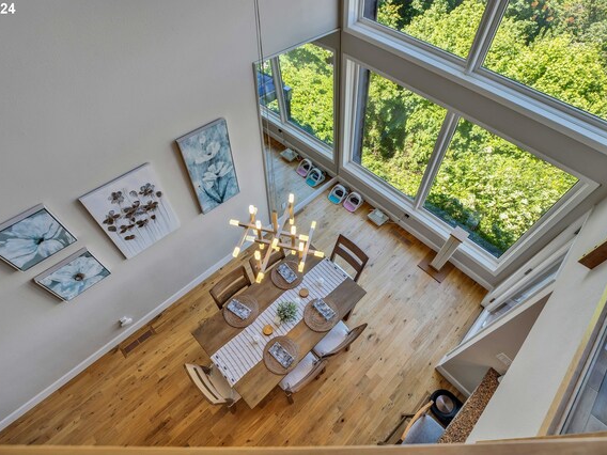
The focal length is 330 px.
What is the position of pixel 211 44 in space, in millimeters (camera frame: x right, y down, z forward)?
(-792, -1571, 2869)

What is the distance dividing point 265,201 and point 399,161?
201cm

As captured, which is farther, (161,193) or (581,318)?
(161,193)

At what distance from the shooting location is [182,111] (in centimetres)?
303

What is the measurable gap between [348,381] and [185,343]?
2077 mm

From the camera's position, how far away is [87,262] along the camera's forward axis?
10.4 ft

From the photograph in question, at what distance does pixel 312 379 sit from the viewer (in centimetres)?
358

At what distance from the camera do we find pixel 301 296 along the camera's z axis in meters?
3.72

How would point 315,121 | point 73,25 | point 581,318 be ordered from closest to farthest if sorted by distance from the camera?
point 581,318, point 73,25, point 315,121

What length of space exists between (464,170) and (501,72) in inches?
48.4

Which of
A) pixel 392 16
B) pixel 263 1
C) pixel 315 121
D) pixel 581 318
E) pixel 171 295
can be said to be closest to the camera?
pixel 581 318

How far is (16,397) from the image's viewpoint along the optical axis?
3.56 metres

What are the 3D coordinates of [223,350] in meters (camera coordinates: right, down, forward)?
(-0.80, 1.25, 3.38)

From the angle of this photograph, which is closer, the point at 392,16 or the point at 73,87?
the point at 73,87

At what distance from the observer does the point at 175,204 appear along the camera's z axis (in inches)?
141

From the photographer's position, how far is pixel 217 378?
359 cm

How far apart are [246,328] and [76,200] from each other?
6.42ft

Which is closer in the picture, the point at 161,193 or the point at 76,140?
the point at 76,140

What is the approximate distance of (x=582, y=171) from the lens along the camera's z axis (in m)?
2.90

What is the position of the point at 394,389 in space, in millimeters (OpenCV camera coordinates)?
(1073, 1901, 3893)

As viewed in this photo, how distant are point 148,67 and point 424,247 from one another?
420 cm

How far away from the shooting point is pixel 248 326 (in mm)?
3525

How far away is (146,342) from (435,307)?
3786 millimetres
